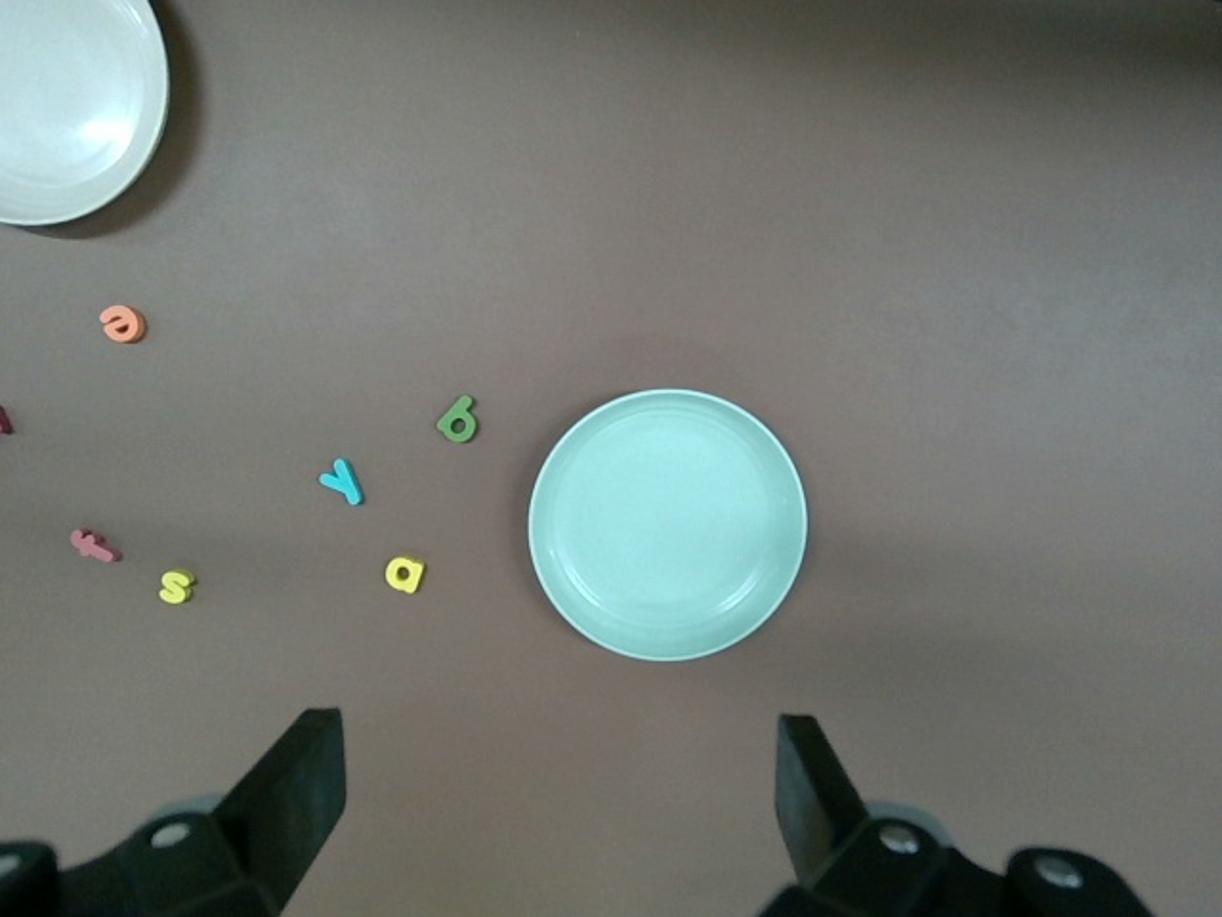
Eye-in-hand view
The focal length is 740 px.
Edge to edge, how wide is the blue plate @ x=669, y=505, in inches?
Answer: 7.8 in
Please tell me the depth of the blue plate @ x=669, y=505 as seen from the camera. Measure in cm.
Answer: 54.7 cm
